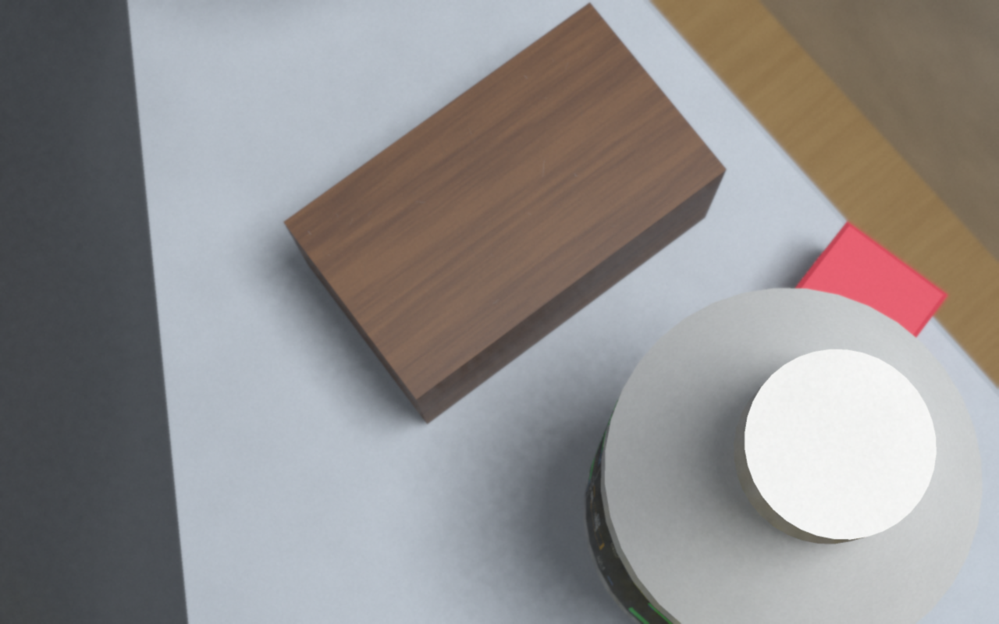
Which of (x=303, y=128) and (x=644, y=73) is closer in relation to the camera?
(x=644, y=73)

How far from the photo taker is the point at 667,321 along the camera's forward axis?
395mm

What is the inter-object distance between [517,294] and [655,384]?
0.244ft

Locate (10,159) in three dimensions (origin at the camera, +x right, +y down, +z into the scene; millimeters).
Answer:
(-89, -28, 284)

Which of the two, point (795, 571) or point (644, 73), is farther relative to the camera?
point (644, 73)

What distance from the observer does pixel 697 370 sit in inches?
11.03

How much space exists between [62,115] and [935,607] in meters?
0.233

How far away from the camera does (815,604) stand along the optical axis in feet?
0.888

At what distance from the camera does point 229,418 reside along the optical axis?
392 millimetres

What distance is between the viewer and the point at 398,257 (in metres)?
0.356

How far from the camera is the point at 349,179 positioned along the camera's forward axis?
1.181 feet

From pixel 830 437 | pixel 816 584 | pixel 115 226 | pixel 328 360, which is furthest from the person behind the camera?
pixel 328 360

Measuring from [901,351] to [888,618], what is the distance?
0.157 ft

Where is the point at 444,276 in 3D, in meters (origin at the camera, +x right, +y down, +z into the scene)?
(-0.012, -0.008, 0.355)

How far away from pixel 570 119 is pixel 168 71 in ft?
0.379

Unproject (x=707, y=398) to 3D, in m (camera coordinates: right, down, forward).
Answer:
(0.036, 0.015, 0.273)

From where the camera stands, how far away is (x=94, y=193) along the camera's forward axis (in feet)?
1.137

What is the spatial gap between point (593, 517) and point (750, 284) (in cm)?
8.9

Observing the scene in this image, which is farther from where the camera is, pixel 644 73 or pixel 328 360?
pixel 328 360

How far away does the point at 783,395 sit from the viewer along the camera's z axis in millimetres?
248

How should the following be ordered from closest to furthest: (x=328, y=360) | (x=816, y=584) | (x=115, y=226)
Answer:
(x=816, y=584)
(x=115, y=226)
(x=328, y=360)

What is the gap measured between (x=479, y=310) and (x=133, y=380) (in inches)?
3.19

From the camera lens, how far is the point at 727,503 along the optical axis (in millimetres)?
265
